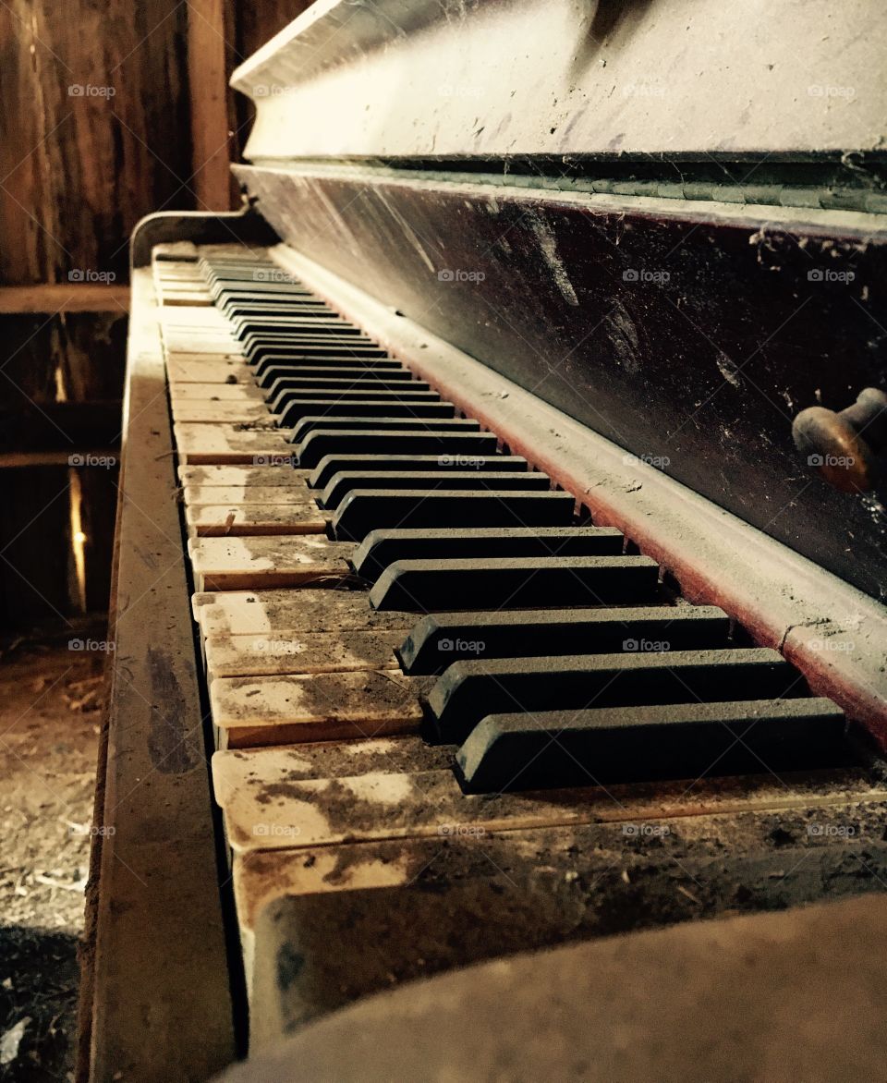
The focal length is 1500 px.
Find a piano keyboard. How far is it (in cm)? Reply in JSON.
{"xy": [441, 668], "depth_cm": 86.4}
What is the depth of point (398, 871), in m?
0.670
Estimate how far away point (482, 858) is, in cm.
68.1
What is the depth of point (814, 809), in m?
0.738
